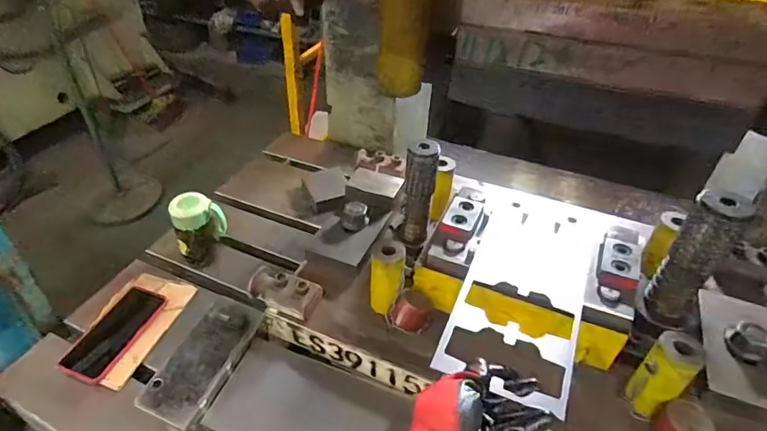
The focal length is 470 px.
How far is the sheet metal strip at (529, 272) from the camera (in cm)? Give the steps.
Opposite edges: (568, 215), (497, 393)
Actual size across the view ≈ 21.5 cm
Apparent size = sqrt((568 - 497)^2 + (393 - 215)^2) = 192 px
Distance from the camera = focal length * actual size / apparent size = 470 * 21.5 / 192 = 52.6 cm
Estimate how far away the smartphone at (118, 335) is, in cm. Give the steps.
Opposite edges: (149, 291), (76, 377)
Actual size across the view ≈ 17.3 cm
Apparent size = sqrt((149 - 76)^2 + (377 - 291)^2) = 113 px
Distance from the camera = focal length * actual size / apparent size = 470 * 17.3 / 113 = 72.0 cm
